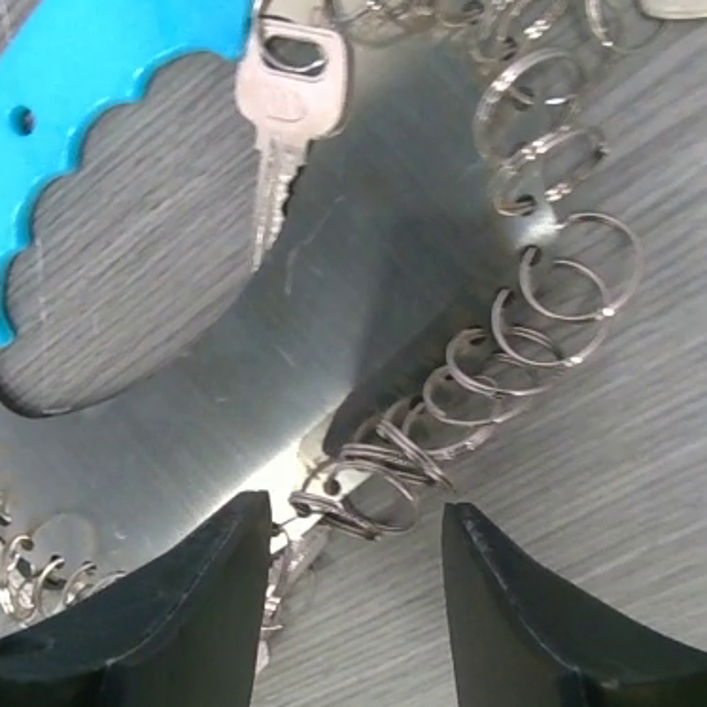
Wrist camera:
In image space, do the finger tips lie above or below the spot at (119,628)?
Above.
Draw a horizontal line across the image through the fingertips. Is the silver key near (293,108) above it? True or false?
True.
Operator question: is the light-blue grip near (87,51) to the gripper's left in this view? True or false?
True.
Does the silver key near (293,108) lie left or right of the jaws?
Left.
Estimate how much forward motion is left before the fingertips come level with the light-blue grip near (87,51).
79 millimeters.
